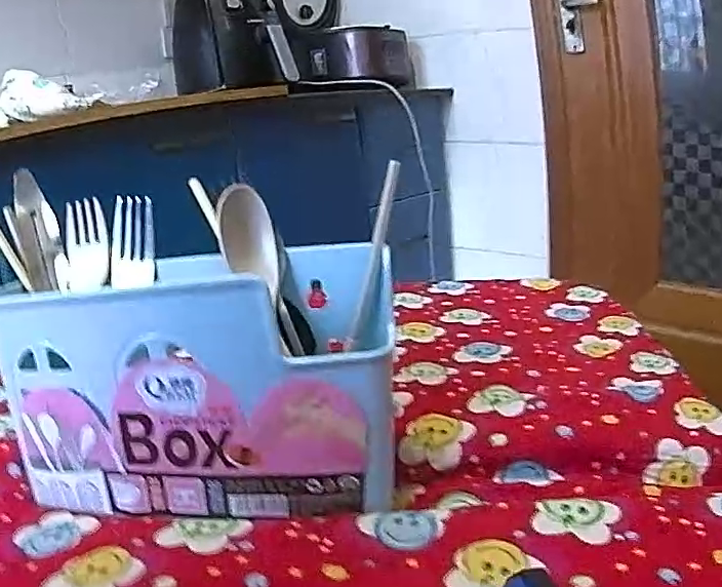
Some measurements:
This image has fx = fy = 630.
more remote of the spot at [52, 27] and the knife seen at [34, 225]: The spot at [52, 27]
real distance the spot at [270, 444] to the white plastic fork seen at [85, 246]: 148 millimeters
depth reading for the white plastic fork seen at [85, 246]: 310 millimeters
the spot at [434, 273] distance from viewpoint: 1695 millimeters
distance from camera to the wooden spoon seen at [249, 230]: 292 millimeters
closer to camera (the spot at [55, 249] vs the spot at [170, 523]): The spot at [170, 523]
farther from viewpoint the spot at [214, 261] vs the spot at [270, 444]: The spot at [214, 261]
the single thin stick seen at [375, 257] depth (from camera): 294 millimeters
